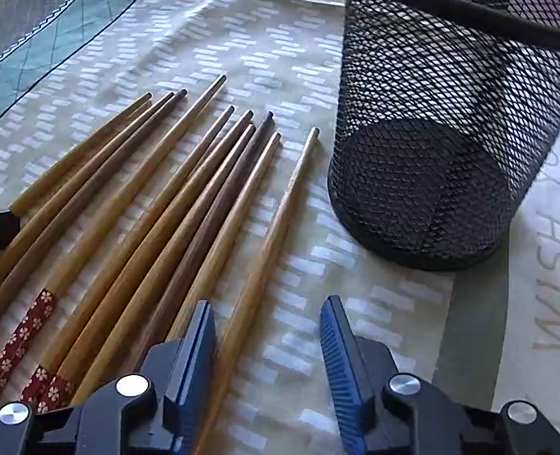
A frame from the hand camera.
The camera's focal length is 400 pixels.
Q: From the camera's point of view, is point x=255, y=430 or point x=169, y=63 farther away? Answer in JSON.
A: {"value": "point x=169, y=63"}
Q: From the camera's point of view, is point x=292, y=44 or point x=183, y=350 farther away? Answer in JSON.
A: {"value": "point x=292, y=44"}
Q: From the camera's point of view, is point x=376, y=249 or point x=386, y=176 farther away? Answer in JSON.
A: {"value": "point x=376, y=249"}
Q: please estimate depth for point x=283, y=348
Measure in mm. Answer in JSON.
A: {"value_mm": 124}
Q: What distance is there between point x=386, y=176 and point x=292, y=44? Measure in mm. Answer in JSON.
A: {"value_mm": 154}
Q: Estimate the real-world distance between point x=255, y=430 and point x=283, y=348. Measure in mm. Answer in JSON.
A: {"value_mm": 28}
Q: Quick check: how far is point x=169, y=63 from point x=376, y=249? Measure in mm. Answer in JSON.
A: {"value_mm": 175}
